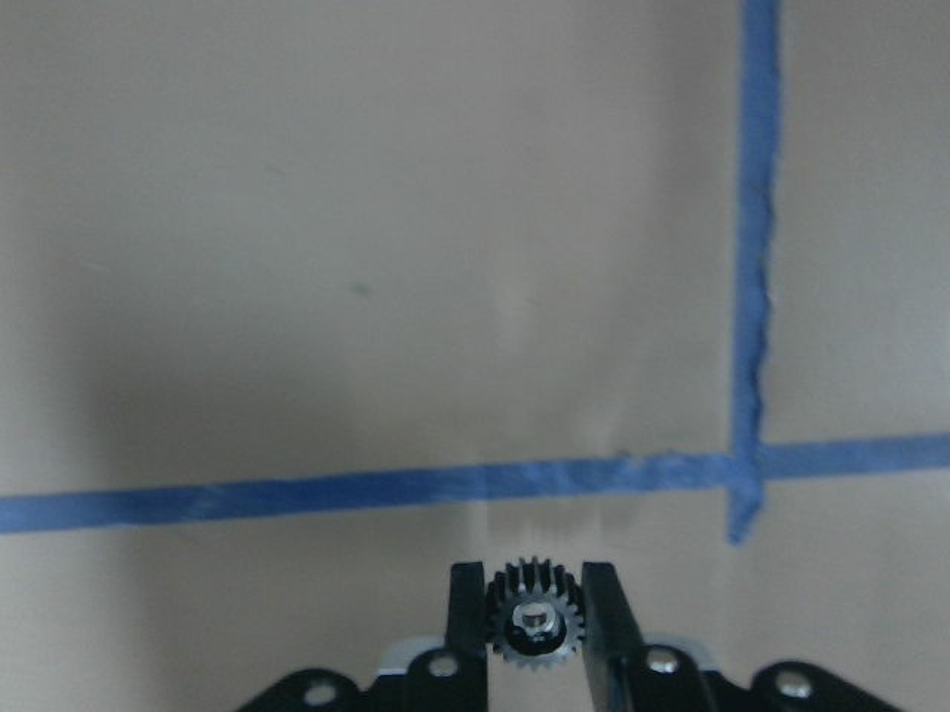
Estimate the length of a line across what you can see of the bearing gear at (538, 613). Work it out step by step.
True span ≈ 1.9 cm
Edges: (489, 613), (582, 613)
Apparent span = 582 − 489 = 93 px
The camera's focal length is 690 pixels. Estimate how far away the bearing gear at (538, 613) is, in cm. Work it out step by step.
Depth = focal length × true span ÷ apparent span = 690 × 1.9 ÷ 93 = 14.1 cm
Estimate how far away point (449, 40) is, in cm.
14.9
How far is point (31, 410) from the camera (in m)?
0.17
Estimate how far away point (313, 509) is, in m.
0.18
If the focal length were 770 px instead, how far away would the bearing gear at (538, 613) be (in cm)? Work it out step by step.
Depth = focal length × true span ÷ apparent span = 770 × 1.9 ÷ 93 = 15.7 cm
